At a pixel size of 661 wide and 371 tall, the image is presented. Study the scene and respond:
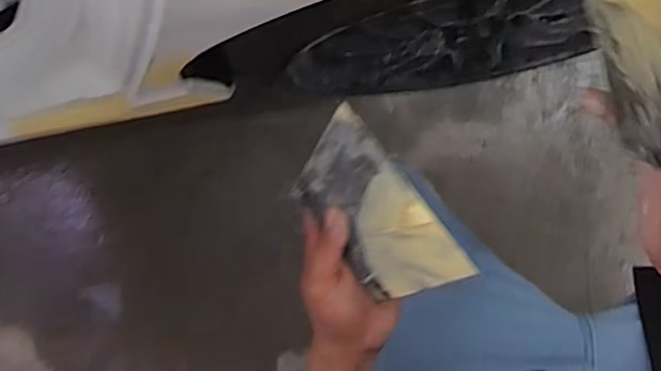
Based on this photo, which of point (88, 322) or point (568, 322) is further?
point (88, 322)

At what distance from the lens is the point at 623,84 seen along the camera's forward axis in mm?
347

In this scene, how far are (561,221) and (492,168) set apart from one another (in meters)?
0.146

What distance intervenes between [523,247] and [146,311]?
0.759 meters

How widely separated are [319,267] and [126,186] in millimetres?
875

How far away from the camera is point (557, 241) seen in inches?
40.31

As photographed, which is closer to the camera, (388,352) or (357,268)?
(357,268)

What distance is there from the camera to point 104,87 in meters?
0.768

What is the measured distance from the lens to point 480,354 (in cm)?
60.4

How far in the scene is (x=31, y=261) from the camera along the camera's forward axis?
51.37 inches

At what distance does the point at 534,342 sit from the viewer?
60.4 centimetres

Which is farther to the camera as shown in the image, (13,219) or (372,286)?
(13,219)

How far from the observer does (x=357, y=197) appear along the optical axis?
1.449 feet

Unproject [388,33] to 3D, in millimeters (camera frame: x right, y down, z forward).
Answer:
(68, -178, 696)

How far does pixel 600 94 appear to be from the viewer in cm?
37.3

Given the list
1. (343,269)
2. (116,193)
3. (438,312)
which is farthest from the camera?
(116,193)

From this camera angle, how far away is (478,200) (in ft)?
3.516

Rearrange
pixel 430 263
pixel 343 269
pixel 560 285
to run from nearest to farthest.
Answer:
pixel 430 263 < pixel 343 269 < pixel 560 285

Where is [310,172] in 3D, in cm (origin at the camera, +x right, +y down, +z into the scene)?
(-1.6, -1.0, 46.2)

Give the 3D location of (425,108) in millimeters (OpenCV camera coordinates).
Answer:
(172, -138, 1071)

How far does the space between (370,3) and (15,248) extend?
1114 mm

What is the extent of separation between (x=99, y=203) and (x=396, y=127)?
0.648 meters

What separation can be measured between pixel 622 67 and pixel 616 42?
1.5 centimetres
